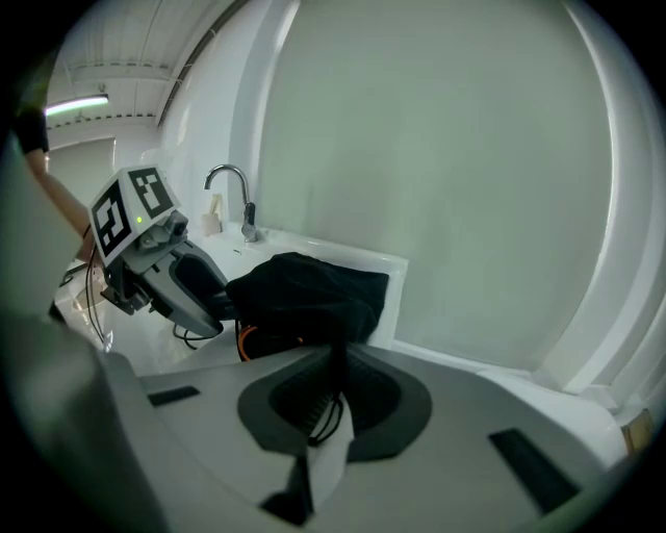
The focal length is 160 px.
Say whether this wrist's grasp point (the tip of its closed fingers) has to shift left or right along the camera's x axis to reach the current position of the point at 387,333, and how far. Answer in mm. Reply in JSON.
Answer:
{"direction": "right", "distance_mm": 78}

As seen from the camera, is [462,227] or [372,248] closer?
[462,227]

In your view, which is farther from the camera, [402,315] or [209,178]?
[402,315]

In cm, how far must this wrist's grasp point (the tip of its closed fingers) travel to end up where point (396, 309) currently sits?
17.8

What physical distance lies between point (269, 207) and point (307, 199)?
25.0 cm

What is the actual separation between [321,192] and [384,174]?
24.9 cm

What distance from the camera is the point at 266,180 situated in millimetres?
696

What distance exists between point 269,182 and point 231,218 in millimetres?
251

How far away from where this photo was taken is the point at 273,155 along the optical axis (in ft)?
2.089

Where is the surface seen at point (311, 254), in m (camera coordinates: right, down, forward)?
(-0.070, -0.026, 0.443)

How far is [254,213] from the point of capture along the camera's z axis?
438 mm

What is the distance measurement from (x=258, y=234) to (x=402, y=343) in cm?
69.7

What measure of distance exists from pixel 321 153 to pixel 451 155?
451 millimetres

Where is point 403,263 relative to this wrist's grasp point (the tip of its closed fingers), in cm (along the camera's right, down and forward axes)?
(16.8, -5.3, 25.6)

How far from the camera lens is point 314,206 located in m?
0.614

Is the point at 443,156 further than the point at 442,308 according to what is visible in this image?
No

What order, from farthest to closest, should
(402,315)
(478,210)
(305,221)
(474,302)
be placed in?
(305,221) > (402,315) > (474,302) > (478,210)

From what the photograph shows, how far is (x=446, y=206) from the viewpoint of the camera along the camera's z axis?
400mm

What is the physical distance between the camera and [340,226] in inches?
23.06

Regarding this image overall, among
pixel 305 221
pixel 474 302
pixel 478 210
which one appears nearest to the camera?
pixel 478 210

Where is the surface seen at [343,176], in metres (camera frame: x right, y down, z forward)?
(0.027, -0.313, 0.521)

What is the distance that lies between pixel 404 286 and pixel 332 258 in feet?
0.965

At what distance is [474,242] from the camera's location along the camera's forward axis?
1.267 ft

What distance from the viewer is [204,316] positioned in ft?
0.427

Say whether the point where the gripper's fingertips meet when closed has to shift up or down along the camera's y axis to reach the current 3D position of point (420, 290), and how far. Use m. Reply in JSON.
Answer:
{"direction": "down", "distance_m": 0.042}

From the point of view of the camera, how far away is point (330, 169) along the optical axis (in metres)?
0.535

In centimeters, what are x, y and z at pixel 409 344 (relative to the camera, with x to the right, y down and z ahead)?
(30.3, 33.3, 57.6)
